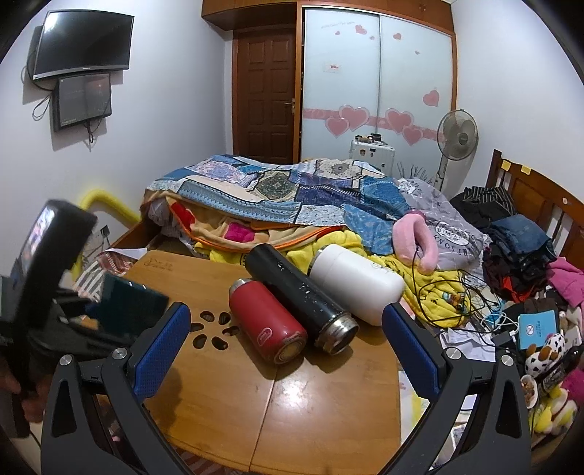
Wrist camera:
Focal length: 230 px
**Question:** Depth-wise, which is further back, the spot at <265, 206> or the spot at <297, 263>?
**Answer:** the spot at <265, 206>

**Question:** Tell me how far into the scene the spot at <279, 407> sits, measured from the camera. In cm, please.
**Answer:** 20.7cm

**Question:** Do you think the spot at <406, 167> or the spot at <156, 91> is closer to the camera?
**Answer:** the spot at <156, 91>

**Question:** How far back from the lens is the spot at <152, 220> in cm?
**Answer:** 81.5cm

**Question:** How long would a straight line from the spot at <160, 155> to the spot at <152, 220> be in cm?
**Answer:** 107.4cm

**Question:** I'd like the distance from the camera to the spot at <160, 155>. In cm, please.
**Answer:** 155.6cm

